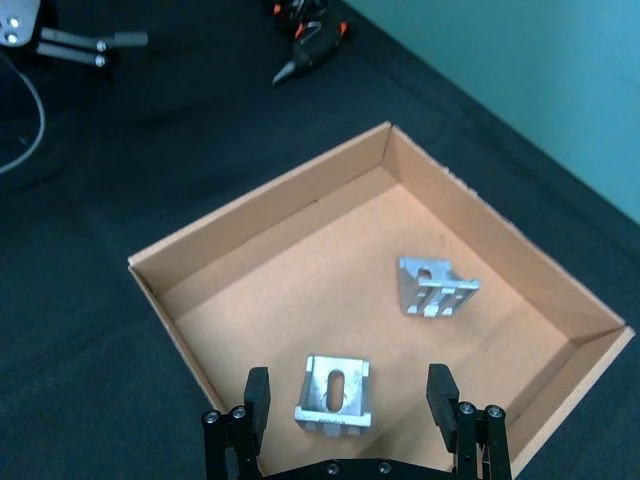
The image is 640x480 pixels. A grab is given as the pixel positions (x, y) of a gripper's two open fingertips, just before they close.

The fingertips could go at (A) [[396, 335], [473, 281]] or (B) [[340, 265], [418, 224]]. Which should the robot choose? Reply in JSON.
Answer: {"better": "A", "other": "misses"}

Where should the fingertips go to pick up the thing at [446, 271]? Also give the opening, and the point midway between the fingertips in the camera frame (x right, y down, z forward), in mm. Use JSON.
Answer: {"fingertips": [[385, 296], [478, 301]], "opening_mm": 60, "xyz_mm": [70, 36, 245]}

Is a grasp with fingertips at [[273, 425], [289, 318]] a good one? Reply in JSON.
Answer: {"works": false, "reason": "slips"}

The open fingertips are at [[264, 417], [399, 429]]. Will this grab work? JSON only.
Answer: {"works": true}

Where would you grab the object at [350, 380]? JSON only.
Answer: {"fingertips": [[256, 389], [411, 414]]}

